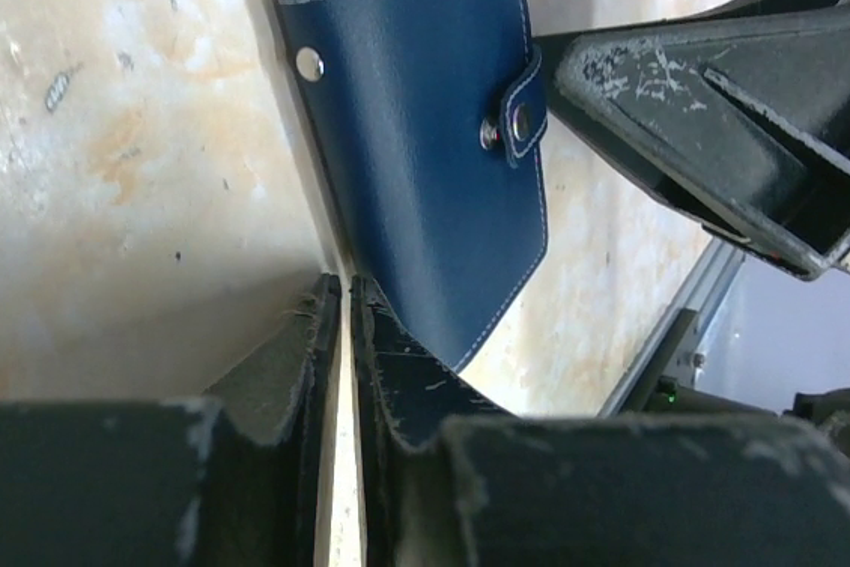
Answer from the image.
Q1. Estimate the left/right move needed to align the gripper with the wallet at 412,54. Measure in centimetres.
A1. Best guess: 1.5 centimetres right.

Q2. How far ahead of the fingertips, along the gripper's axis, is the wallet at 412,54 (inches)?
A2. 1.3 inches more.

